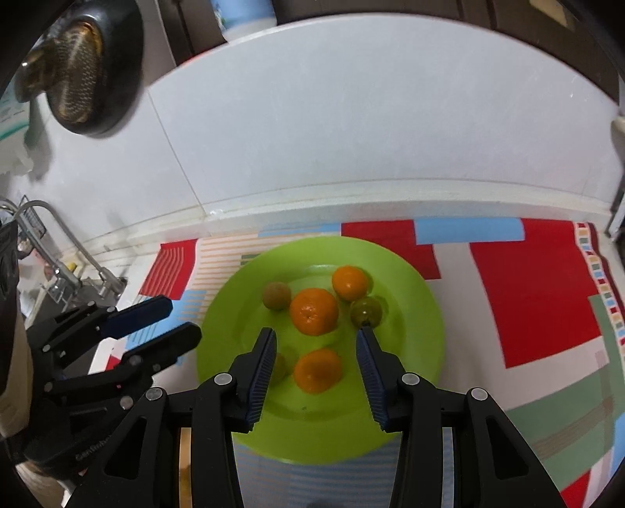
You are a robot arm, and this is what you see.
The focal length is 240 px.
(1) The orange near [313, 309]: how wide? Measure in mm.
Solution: 40 mm
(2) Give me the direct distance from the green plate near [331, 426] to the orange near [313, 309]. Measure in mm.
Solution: 91 mm
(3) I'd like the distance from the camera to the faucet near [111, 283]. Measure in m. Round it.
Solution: 0.31 m
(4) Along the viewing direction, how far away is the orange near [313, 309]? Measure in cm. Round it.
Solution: 19 cm
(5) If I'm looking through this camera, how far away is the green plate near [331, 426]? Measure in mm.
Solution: 146 mm
